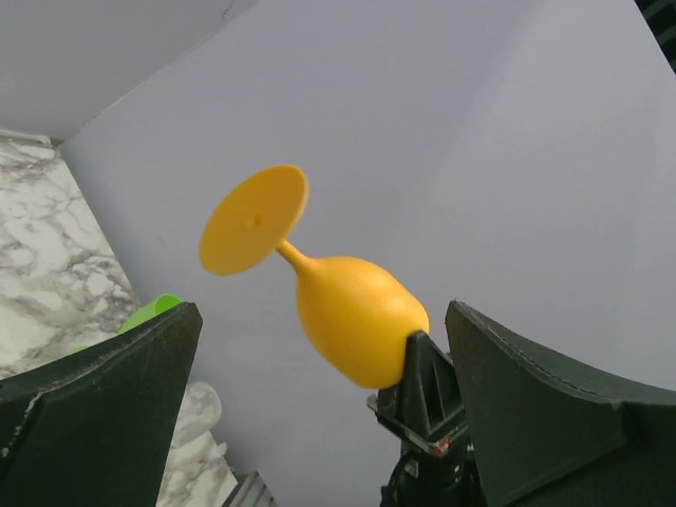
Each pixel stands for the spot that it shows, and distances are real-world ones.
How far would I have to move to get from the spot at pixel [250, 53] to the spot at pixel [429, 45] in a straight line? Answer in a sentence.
A string stretched from the spot at pixel [250, 53] to the spot at pixel [429, 45] would measure 306 mm.

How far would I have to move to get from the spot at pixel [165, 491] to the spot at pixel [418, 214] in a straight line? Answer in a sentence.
A string stretched from the spot at pixel [165, 491] to the spot at pixel [418, 214] would measure 583 mm.

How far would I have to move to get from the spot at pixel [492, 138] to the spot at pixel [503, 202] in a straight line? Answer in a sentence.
A string stretched from the spot at pixel [492, 138] to the spot at pixel [503, 202] would measure 101 mm.

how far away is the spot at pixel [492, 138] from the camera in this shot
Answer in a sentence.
Relative to the camera, the spot at pixel [492, 138] sits at a depth of 648 mm.

